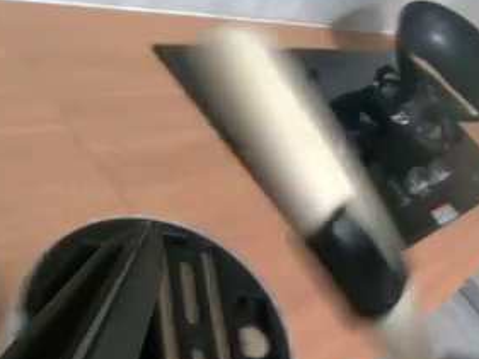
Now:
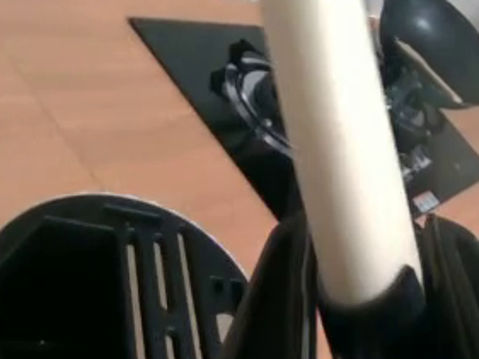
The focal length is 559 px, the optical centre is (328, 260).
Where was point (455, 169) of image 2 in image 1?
[474, 180]
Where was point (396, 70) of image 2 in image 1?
[412, 85]
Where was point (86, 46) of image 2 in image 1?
[112, 74]
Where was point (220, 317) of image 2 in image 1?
[243, 330]
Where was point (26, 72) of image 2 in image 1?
[57, 101]
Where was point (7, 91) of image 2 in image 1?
[40, 119]
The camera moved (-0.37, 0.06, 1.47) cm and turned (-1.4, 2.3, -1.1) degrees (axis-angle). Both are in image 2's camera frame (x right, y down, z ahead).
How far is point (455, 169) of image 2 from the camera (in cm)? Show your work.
Same point in image 1: (474, 180)
Lens distortion: small
Corrected for the turn = (474, 180) rotated by (1.4, -2.3, 1.1) degrees = (452, 169)
Parallax in x = 452 - 455 = -3 px, too small to triangulate
Estimated depth ≈ 106.3 cm
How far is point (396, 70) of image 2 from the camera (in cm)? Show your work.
Same point in image 1: (412, 85)
Lens distortion: small
Corrected for the turn = (412, 85) rotated by (1.4, -2.3, 1.1) degrees = (393, 72)
Parallax in x = 393 - 396 = -3 px, too small to triangulate
Estimated depth ≈ 90.8 cm
